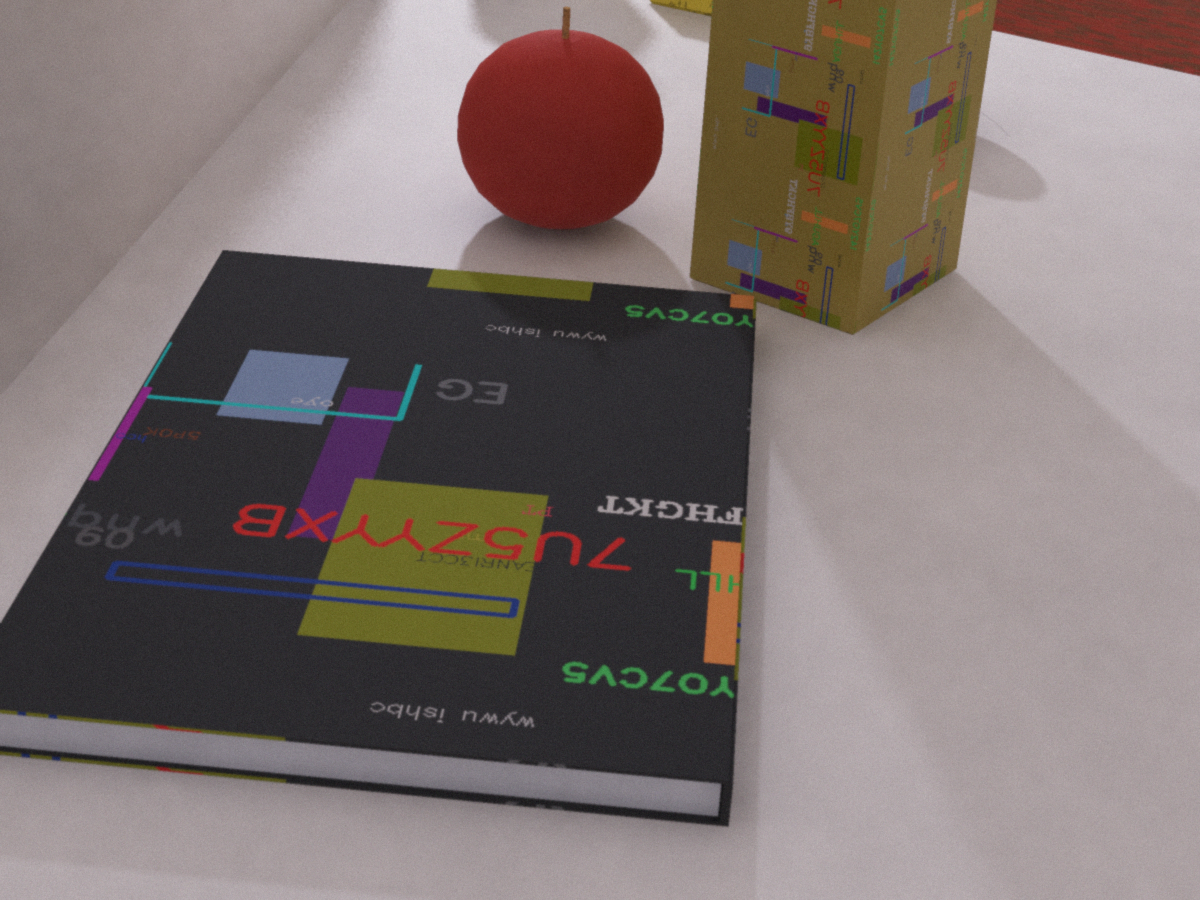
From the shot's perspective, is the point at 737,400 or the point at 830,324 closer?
the point at 737,400

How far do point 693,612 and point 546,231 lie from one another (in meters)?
0.255

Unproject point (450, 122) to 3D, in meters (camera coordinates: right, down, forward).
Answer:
(-0.057, -0.125, 0.820)

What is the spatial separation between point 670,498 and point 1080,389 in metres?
0.162

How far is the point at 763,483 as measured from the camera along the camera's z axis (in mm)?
591

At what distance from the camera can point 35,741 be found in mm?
467

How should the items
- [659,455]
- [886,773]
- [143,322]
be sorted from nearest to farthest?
[886,773]
[659,455]
[143,322]

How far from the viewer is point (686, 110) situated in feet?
2.779

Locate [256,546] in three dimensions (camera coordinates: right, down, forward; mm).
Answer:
(-84, 23, 524)

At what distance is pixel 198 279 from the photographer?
68.5 centimetres

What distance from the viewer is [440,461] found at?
0.566m

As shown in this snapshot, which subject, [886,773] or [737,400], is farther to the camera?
[737,400]

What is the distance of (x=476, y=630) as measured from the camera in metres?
0.498

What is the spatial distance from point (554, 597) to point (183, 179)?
30.0cm

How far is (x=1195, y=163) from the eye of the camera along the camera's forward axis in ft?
2.715

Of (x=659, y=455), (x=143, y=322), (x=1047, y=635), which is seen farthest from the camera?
(x=143, y=322)

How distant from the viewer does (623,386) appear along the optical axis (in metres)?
0.610

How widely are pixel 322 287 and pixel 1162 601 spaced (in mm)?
267

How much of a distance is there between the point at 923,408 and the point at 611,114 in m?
0.148

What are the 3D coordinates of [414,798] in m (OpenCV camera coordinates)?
(-0.040, 0.075, 0.462)

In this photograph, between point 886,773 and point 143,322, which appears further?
point 143,322

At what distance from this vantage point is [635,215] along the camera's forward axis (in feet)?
2.464

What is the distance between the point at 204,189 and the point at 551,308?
0.537 feet
